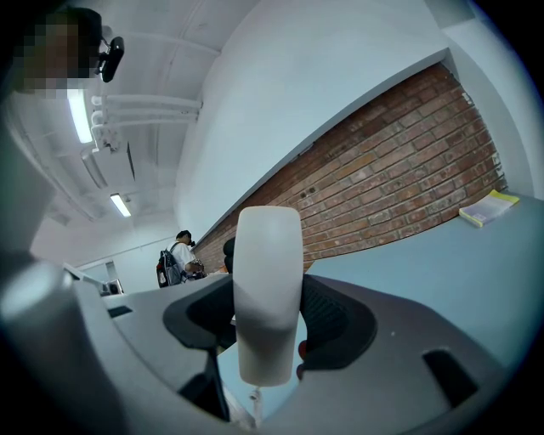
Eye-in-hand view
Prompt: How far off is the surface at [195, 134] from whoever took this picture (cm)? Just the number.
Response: 143

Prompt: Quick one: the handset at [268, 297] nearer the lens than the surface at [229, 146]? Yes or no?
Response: Yes.

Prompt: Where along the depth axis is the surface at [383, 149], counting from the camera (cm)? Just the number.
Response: 46

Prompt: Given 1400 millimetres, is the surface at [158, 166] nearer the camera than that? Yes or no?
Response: No.

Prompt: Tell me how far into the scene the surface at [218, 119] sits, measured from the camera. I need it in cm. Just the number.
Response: 102

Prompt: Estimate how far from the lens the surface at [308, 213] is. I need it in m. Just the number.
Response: 0.82

